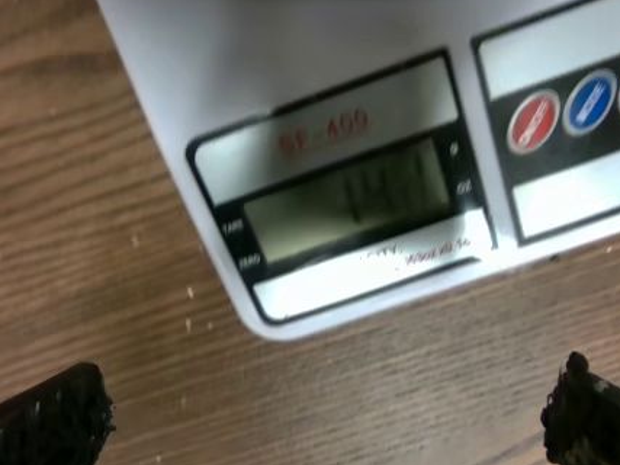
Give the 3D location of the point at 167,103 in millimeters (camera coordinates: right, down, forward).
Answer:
(-34, -31, 116)

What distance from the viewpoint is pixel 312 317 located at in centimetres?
13.5

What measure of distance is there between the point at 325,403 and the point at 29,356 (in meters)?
0.098

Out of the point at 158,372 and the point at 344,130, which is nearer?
the point at 344,130

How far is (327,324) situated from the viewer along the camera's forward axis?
0.136 meters

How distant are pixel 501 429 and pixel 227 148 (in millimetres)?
127

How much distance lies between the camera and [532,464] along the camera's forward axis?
0.517 feet

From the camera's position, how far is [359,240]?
0.414 ft

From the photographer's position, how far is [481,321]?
0.481 feet

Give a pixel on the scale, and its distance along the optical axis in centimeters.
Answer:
[352,50], 11.0 centimeters

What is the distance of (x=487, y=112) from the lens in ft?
0.372

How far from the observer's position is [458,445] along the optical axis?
0.157 m

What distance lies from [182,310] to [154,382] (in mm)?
28

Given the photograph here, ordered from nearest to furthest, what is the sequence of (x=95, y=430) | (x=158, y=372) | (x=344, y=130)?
(x=95, y=430)
(x=344, y=130)
(x=158, y=372)

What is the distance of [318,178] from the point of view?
12.0cm

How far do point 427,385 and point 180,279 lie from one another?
3.40 inches

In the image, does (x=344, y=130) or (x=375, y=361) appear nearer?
(x=344, y=130)

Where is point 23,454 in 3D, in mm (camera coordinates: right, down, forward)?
(-44, 34, 76)
